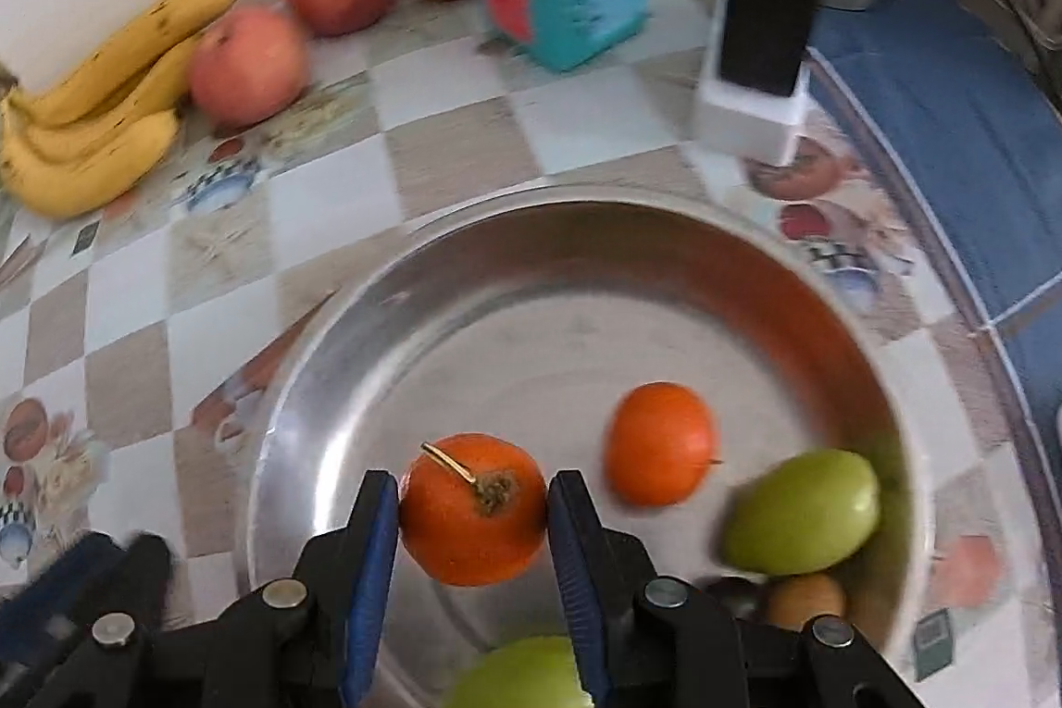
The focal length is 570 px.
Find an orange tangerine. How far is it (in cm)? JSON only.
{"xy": [474, 509], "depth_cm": 11.6}
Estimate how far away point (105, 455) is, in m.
0.248
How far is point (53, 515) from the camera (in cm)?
24.3
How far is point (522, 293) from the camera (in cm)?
22.2
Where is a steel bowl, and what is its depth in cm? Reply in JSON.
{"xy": [544, 260], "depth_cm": 21.7}
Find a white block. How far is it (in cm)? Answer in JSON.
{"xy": [747, 126], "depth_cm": 21.5}
